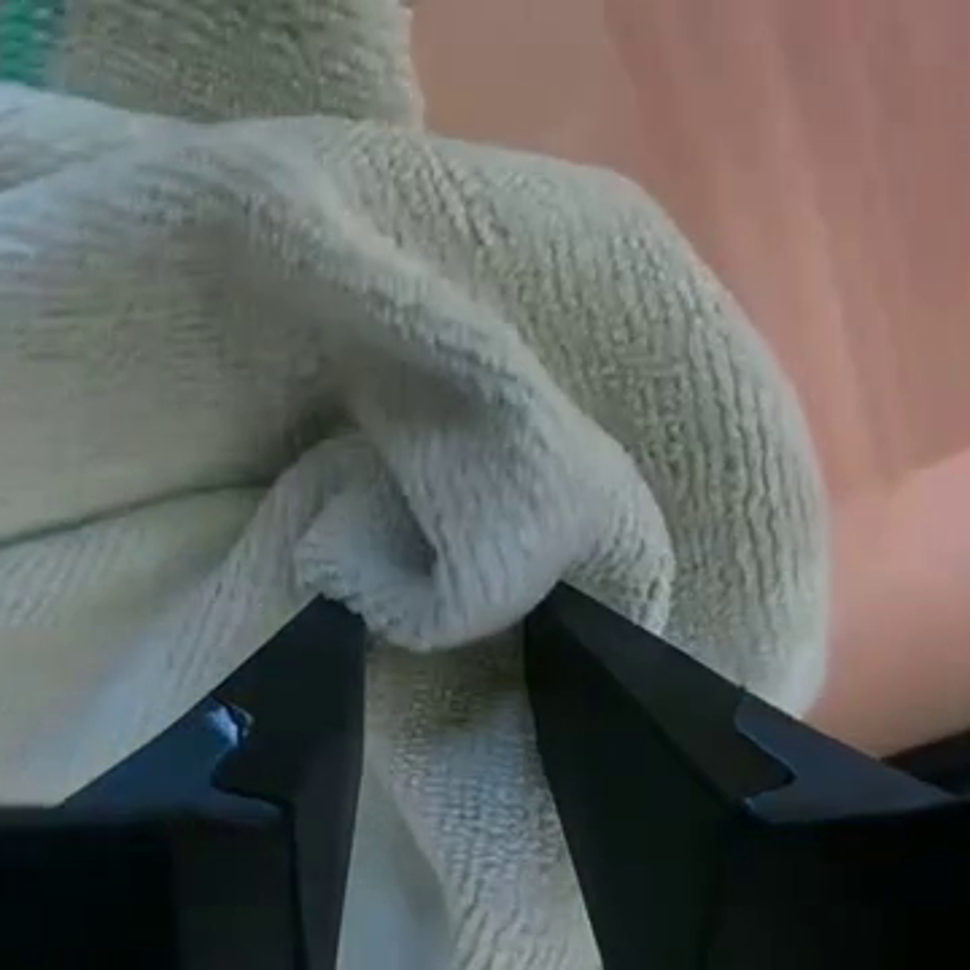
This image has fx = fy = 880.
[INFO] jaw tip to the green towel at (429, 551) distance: 0.015 meters
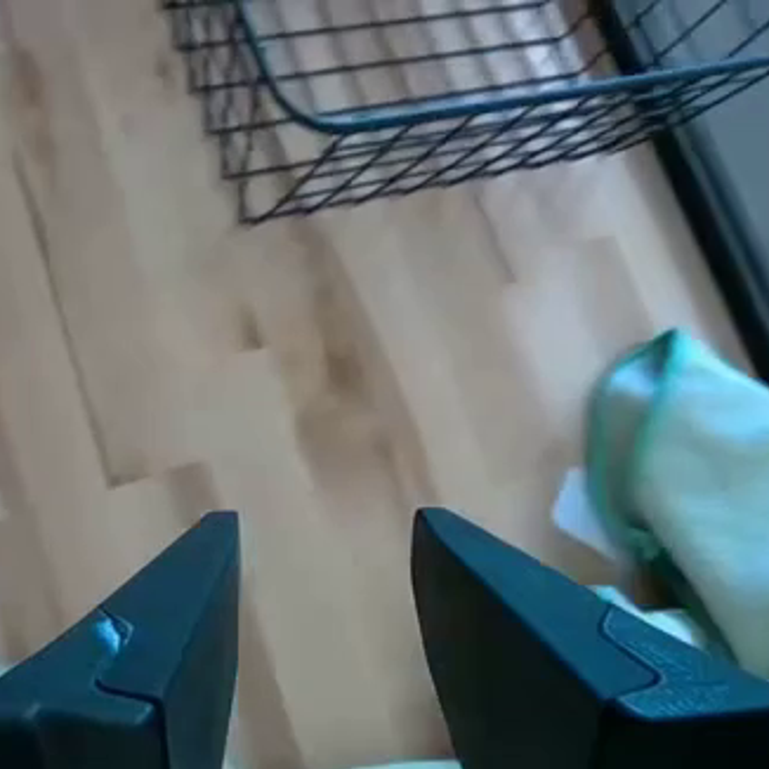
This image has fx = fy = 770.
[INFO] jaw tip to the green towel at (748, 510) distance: 0.301 meters
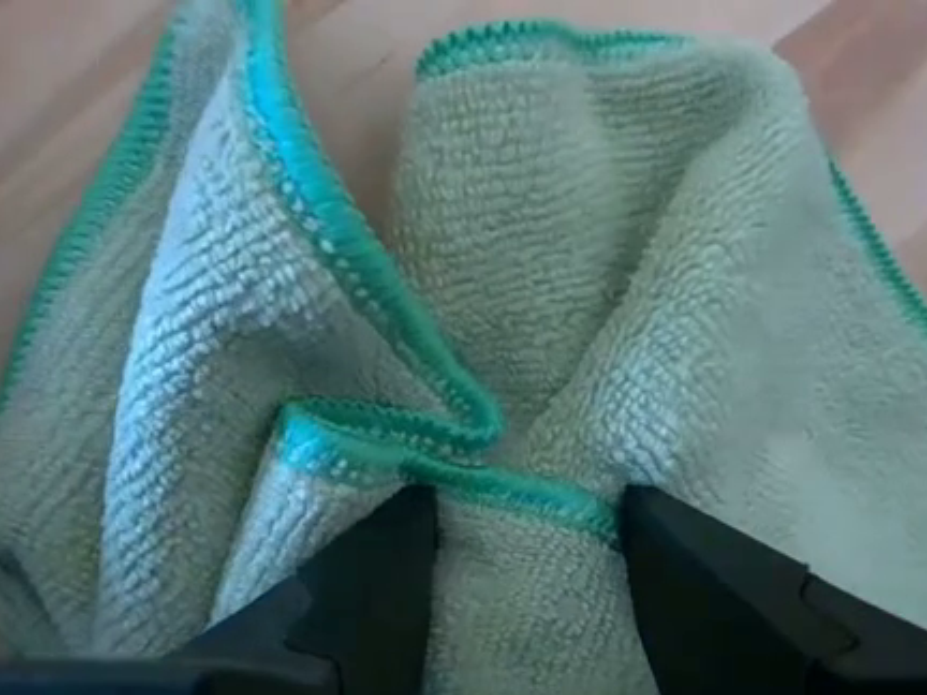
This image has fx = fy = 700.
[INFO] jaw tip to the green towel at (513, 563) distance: 0.011 meters
